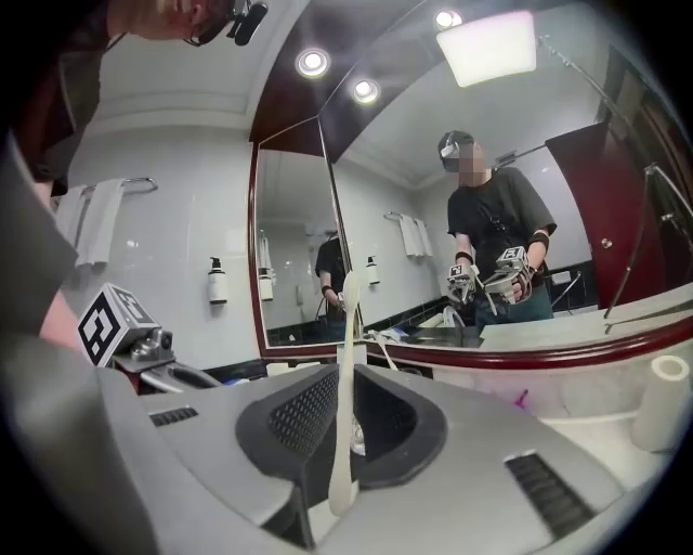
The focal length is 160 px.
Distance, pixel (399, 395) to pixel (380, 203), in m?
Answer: Looks like 1.378 m.
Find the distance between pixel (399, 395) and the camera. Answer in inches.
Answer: Maybe 2.4 in.
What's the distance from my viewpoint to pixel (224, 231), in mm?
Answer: The camera is 555 mm from pixel (224, 231).
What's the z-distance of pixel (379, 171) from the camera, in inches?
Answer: It's roughly 51.9 in from the lens.
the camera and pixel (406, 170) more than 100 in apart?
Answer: no
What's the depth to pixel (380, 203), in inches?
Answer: The camera is 48.5 in from pixel (380, 203).
